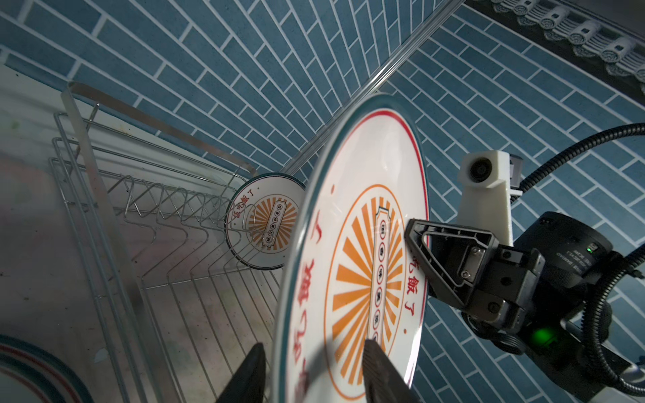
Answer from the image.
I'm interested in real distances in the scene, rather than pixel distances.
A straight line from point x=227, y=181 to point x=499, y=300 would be 605mm long.
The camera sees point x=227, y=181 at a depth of 616mm.
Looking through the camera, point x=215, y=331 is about 310mm away.
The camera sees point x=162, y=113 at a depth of 491mm.
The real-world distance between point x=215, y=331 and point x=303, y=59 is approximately 601mm.
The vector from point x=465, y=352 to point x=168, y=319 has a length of 681mm.
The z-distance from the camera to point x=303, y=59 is 578mm.
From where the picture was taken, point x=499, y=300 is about 155mm away.
